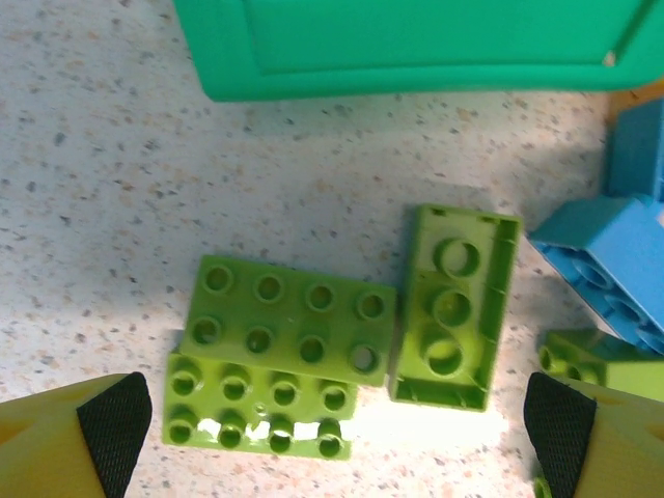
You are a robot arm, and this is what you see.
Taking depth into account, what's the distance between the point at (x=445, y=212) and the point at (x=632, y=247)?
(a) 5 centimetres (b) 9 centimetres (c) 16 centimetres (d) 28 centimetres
a

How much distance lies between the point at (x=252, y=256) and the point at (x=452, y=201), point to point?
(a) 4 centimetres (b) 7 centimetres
b

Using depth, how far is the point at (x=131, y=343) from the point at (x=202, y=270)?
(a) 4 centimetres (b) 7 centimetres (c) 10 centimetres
a

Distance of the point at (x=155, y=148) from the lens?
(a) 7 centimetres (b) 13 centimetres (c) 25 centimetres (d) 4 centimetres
b

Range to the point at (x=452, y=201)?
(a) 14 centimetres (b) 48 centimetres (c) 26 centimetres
a

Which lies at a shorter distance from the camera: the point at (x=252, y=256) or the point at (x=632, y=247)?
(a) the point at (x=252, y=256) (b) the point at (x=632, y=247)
b

